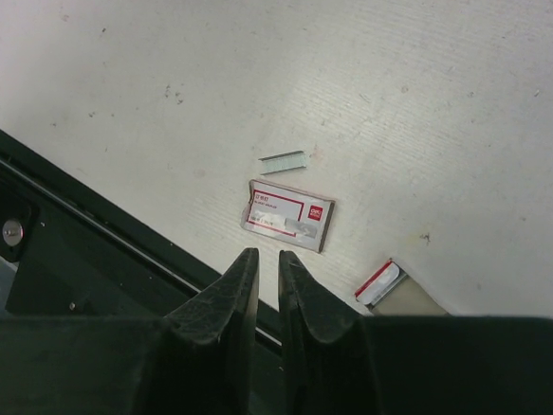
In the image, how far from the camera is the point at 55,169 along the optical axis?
0.380 metres

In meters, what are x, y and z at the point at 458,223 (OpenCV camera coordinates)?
(0.124, 0.011, 0.252)

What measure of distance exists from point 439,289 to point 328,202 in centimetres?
9.8

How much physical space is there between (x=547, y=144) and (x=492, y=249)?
74 millimetres

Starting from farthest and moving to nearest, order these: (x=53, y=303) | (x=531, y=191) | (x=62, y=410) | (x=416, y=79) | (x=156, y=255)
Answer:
1. (x=53, y=303)
2. (x=156, y=255)
3. (x=416, y=79)
4. (x=531, y=191)
5. (x=62, y=410)

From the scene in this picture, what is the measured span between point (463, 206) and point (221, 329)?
229 millimetres

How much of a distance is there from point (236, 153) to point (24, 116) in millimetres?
256

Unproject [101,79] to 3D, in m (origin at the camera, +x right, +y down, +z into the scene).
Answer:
(-0.169, -0.123, 0.356)

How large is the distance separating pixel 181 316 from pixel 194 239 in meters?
0.249

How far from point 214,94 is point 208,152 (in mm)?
49

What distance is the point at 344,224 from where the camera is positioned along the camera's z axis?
0.279 metres

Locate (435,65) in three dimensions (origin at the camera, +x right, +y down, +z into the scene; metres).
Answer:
(0.110, -0.098, 0.256)

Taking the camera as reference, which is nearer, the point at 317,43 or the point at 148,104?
the point at 317,43

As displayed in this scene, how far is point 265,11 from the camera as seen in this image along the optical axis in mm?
298

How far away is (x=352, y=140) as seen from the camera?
0.276m

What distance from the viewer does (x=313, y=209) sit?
0.277 m

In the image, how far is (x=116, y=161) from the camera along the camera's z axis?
1.151ft

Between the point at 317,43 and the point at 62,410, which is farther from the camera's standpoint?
the point at 317,43

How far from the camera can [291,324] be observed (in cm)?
7.9

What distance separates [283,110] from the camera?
0.294m

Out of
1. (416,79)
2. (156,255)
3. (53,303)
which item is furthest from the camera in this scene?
(53,303)

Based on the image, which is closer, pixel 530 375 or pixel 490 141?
pixel 530 375

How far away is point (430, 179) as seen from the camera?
0.258 meters
